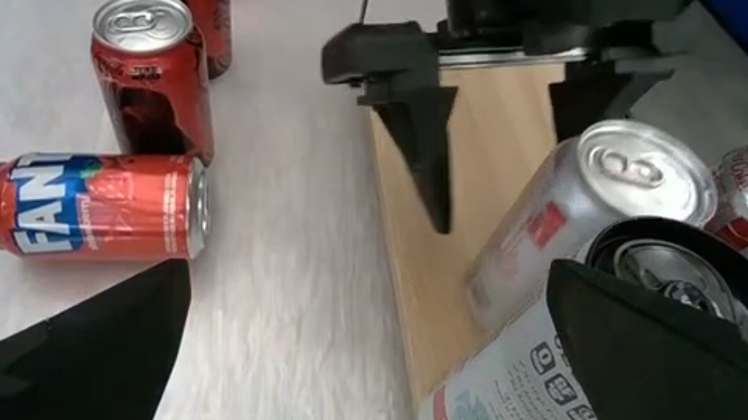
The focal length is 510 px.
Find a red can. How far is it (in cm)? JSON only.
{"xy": [73, 207], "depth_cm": 28.0}
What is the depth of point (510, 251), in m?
0.241
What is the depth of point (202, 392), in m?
0.288
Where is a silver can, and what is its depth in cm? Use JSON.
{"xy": [619, 173], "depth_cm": 19.5}
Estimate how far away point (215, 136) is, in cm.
40.0
